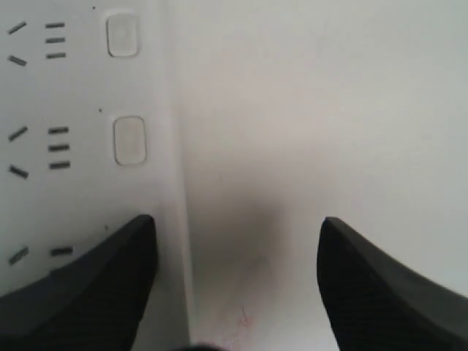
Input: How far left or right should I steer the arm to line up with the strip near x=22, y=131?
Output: Estimate: 3.0 inches left.
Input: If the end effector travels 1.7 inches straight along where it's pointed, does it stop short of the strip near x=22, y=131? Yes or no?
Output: no
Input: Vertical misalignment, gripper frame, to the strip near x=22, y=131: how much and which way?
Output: Should be 1.5 inches up.
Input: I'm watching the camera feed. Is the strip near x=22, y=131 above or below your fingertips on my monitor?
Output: In the photo, the strip near x=22, y=131 is above the fingertips.
